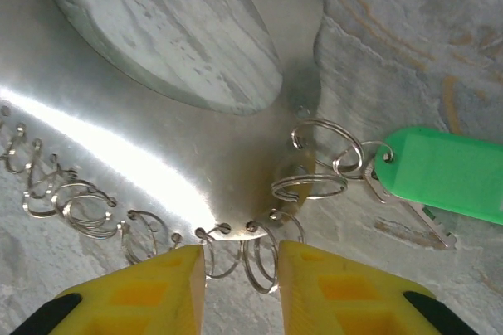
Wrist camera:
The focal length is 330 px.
In your own frame, how far and which ways do you need to move to touch the green tag at (444, 173)? A rough figure will do. Answer in a sentence.
Answer:
Head 0.06 m right, 0.02 m up and 0.01 m forward.
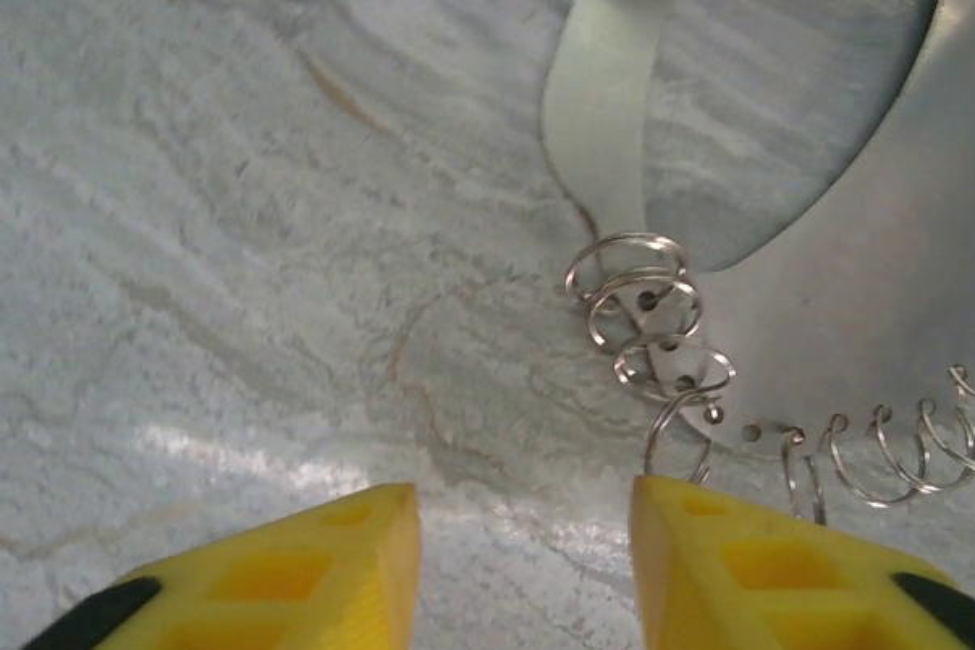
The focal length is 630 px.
In your own frame, how far and which ways do you need to move to touch the flat silver crescent plate at (882, 288)? A rough figure will do. Answer in a sentence.
Answer:
Head 0.08 m right, 0.01 m up and 0.05 m forward.
